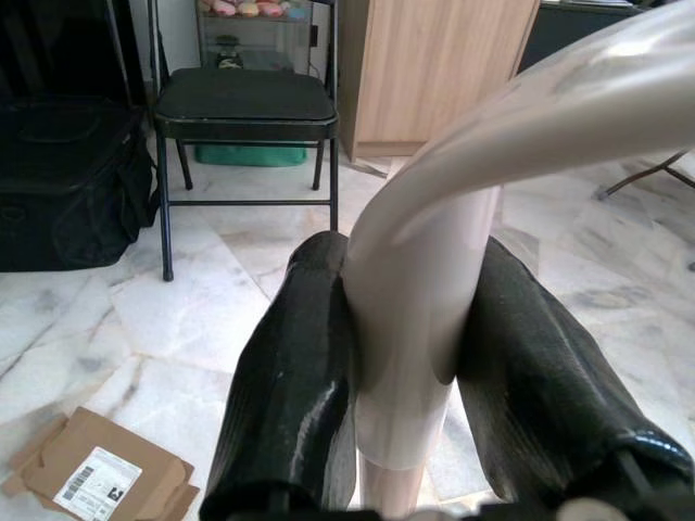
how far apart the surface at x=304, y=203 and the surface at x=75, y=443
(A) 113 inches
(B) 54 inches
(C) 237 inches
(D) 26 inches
D
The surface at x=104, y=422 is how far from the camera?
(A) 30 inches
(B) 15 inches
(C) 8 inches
A
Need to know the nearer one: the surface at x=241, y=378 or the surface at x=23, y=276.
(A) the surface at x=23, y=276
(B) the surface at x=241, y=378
B
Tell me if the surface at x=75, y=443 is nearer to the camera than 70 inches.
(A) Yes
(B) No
A
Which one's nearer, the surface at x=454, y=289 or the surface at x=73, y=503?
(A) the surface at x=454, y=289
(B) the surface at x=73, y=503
A
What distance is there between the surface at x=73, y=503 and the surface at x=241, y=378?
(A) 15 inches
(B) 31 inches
B
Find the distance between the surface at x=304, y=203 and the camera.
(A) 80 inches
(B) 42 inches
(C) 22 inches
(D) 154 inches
B
